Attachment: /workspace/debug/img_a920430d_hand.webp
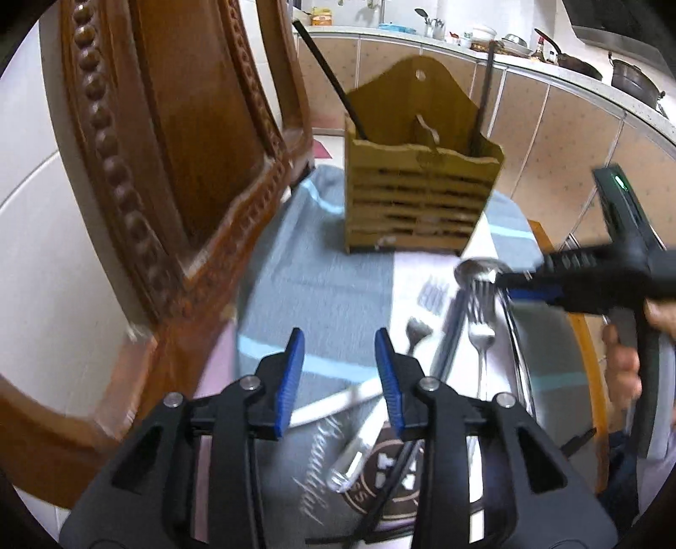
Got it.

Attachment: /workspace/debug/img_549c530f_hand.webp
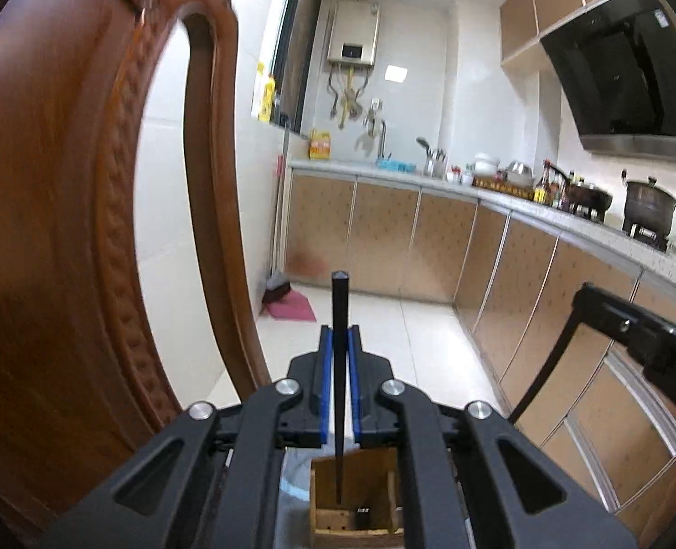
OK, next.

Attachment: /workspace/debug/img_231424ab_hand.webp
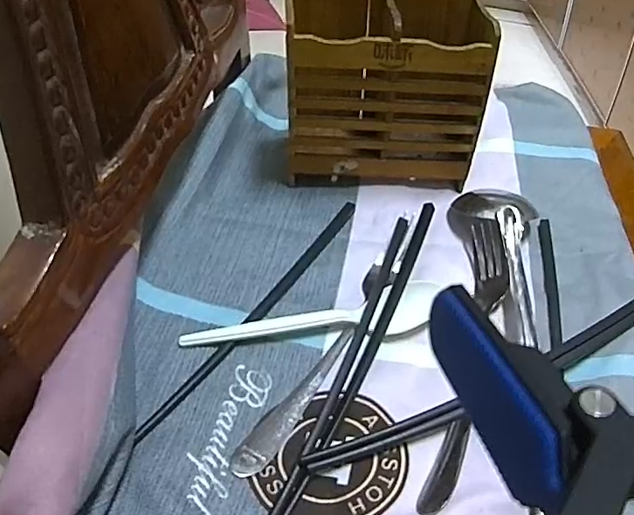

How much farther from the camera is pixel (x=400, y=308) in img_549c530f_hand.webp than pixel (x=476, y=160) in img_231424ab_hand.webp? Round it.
130 centimeters
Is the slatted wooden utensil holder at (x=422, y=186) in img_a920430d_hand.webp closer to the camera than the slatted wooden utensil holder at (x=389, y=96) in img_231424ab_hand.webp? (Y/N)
Y
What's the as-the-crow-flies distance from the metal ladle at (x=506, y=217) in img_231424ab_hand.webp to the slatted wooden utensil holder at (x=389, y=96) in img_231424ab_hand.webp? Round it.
12 centimeters
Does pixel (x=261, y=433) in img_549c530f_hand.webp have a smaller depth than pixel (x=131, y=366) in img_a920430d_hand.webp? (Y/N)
Y
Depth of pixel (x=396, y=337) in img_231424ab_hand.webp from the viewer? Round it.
32 centimeters
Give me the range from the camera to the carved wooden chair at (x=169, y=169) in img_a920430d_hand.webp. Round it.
11 centimeters
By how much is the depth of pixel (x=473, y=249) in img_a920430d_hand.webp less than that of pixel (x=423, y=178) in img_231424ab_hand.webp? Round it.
12 centimeters
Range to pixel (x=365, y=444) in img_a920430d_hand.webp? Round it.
15 centimeters
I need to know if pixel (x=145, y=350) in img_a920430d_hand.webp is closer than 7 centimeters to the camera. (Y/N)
N
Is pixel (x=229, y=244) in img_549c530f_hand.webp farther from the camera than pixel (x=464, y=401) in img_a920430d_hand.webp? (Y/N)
Y
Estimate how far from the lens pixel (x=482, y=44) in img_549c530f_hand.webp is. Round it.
124 centimeters
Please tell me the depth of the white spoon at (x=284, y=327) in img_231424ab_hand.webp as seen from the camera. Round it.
31 centimeters
